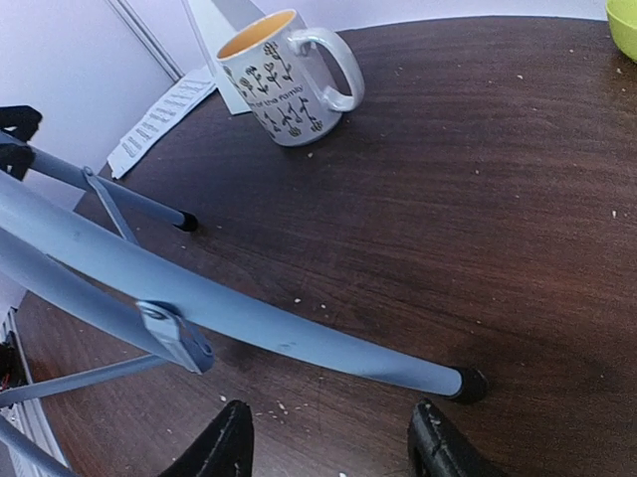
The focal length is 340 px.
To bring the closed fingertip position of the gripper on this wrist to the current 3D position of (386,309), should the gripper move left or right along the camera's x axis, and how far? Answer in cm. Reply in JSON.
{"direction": "right", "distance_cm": 3.8}

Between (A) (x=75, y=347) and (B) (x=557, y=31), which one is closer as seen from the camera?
(B) (x=557, y=31)

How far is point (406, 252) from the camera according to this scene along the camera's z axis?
22.1 centimetres

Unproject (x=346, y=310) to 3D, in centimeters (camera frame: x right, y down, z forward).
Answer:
(1.5, 4.8, 21.6)

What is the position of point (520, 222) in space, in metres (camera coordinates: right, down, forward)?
(0.129, -0.009, 0.196)

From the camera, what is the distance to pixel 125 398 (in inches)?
9.88

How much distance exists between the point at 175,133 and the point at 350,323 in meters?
0.475

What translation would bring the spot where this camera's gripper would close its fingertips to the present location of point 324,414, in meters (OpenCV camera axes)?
(-0.001, 0.052, 0.090)

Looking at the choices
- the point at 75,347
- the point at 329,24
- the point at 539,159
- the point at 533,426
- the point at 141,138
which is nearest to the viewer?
the point at 533,426

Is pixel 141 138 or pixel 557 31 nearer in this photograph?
pixel 557 31

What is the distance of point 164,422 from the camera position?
22.2cm

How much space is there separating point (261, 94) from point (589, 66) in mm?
330

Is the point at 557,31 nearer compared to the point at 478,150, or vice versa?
the point at 478,150

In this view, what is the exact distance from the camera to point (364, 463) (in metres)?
0.157

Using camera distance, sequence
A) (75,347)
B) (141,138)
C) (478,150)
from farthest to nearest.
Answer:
(141,138) → (75,347) → (478,150)

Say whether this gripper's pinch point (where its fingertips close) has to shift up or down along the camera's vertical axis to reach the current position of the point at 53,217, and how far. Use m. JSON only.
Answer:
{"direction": "up", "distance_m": 0.059}

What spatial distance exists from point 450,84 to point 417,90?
0.035 meters

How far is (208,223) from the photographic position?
334 mm

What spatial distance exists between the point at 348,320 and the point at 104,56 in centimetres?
84.2

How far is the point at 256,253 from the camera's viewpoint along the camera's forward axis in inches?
11.00

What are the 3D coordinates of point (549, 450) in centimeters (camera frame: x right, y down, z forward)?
(11.5, 10.9, 12.0)

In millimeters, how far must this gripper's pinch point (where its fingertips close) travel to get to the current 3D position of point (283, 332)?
31

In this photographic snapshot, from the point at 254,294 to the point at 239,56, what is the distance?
7.70 inches

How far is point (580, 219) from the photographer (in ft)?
0.579

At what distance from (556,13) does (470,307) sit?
0.423m

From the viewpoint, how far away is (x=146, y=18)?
2.087 feet

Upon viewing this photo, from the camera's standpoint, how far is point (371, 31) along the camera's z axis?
44.0 centimetres
